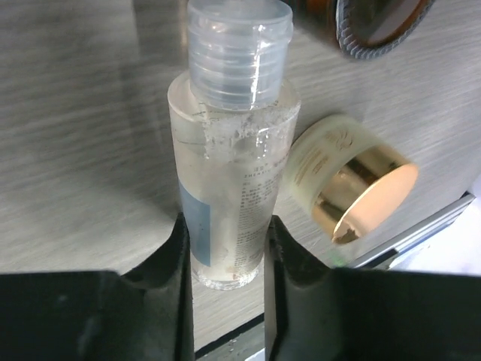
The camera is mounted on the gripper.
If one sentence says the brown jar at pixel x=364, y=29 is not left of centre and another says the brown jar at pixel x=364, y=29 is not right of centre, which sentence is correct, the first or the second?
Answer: the first
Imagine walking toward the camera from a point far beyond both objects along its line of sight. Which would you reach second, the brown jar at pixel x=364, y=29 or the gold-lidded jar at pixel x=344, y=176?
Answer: the brown jar
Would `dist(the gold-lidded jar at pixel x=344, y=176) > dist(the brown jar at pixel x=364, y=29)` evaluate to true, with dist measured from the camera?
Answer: yes
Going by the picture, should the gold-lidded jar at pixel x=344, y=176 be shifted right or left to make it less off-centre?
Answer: left
